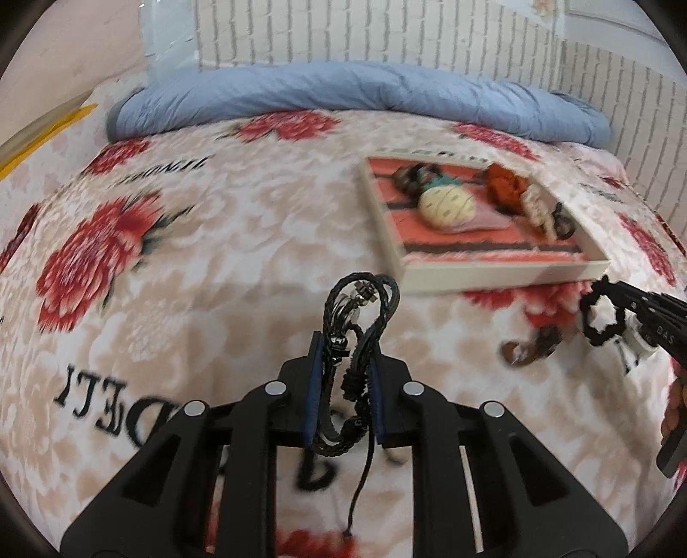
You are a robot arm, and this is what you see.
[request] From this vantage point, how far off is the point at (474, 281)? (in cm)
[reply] 21.3 centimetres
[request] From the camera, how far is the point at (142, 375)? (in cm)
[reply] 15.2 centimetres
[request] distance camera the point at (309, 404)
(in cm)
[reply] 7.1 centimetres
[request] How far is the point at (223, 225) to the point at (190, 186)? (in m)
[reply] 0.147 metres
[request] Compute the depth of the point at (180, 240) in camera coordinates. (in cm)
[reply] 25.8 centimetres
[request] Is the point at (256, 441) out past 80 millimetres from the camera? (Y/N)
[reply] N
